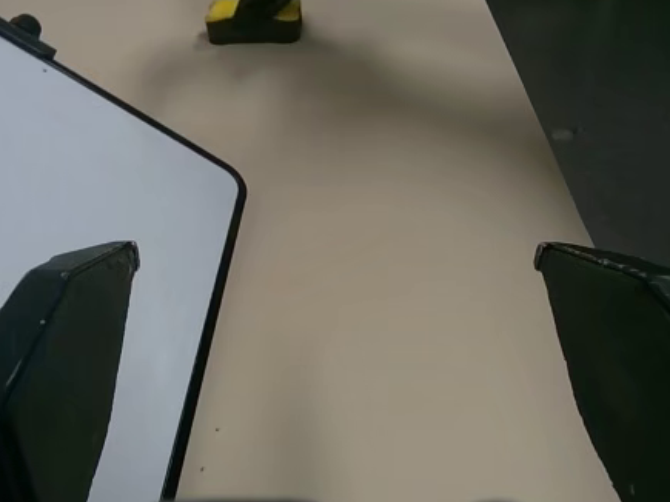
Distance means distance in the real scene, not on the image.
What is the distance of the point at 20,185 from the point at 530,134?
9.93 inches

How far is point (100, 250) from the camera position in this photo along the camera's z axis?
9.1 centimetres

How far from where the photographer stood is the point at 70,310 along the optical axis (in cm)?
7.1

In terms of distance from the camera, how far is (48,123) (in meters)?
0.244

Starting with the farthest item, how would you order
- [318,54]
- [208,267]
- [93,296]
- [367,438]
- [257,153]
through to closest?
[318,54], [257,153], [208,267], [367,438], [93,296]

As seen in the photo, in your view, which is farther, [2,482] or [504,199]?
[504,199]

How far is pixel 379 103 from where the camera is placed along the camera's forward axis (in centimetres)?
35.6

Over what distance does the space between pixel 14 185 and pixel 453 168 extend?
0.667 feet

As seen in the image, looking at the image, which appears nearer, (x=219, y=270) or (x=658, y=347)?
(x=658, y=347)

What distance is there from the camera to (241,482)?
194mm

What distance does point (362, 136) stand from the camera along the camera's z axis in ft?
1.093

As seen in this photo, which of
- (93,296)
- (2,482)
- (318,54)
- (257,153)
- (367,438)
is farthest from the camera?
(318,54)

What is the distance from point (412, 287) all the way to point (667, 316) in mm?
181

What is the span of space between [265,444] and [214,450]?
0.66 inches

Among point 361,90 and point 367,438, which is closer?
point 367,438

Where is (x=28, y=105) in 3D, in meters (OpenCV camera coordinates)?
(-0.128, -0.061, 0.242)

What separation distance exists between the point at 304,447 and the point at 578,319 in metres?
0.130

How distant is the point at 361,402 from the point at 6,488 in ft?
0.535

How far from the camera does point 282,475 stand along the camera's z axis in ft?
0.645

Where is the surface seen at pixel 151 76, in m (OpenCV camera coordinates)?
(-0.122, -0.116, 0.390)

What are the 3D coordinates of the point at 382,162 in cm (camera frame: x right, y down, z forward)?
(2.4, -4.6, 31.6)

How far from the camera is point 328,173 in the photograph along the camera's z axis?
1.016 feet

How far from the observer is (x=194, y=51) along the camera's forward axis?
41.4 cm
